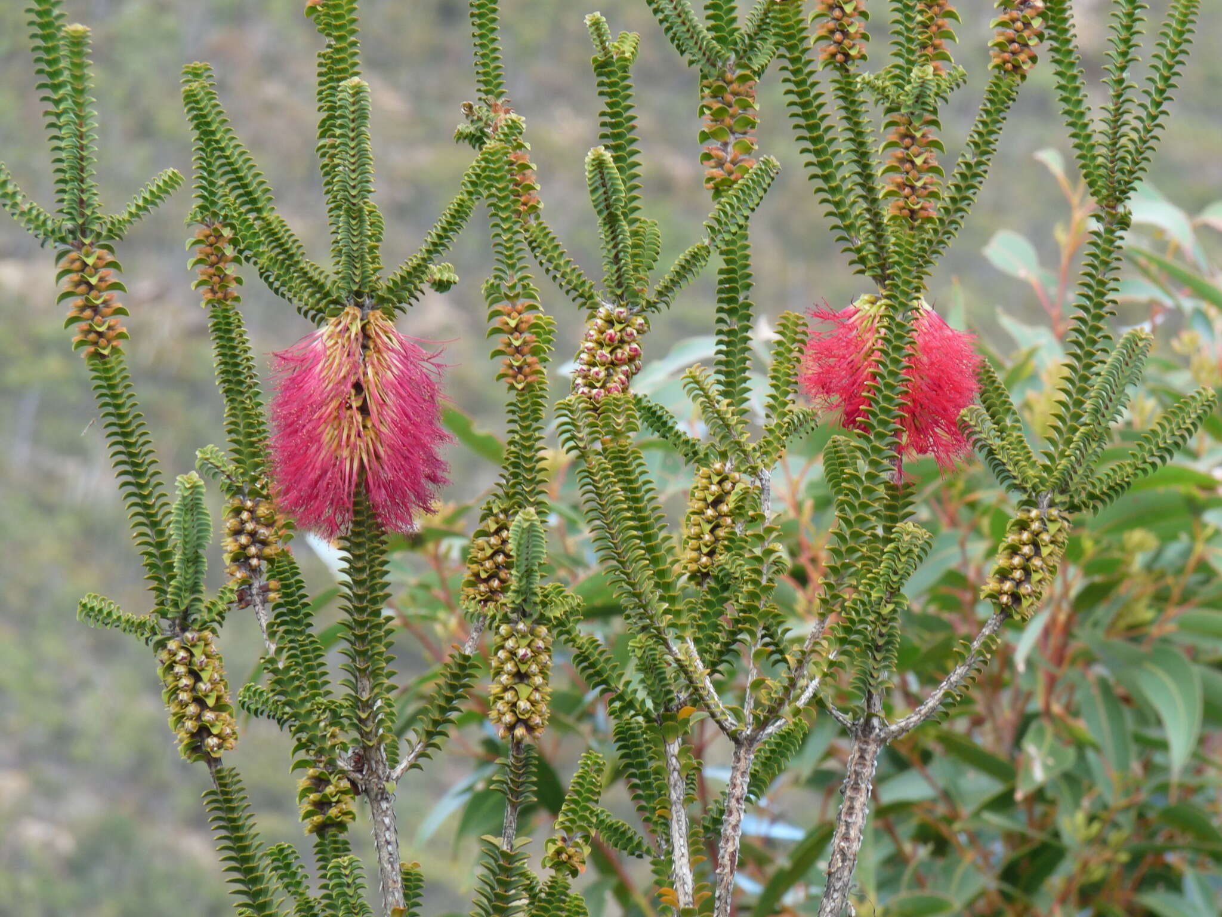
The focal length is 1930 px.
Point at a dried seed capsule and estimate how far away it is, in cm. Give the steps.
Location: (197, 696)
Edges: (186, 632), (209, 757)
Apparent span = √((209 - 186)² + (757 - 632)²) = 127 px
Real span ≈ 3.5 cm
Depth = focal length × real span / apparent span = 1930 × 3.5 / 127 = 53.2 cm
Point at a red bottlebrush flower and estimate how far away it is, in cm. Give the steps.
Location: (357, 425)
Edges: (345, 531), (360, 311)
Apparent span = √((360 - 345)² + (531 - 311)²) = 221 px
Real span ≈ 6.2 cm
Depth = focal length × real span / apparent span = 1930 × 6.2 / 221 = 54.1 cm
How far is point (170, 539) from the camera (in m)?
0.532
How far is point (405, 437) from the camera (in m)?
0.547
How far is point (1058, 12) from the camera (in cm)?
55.6
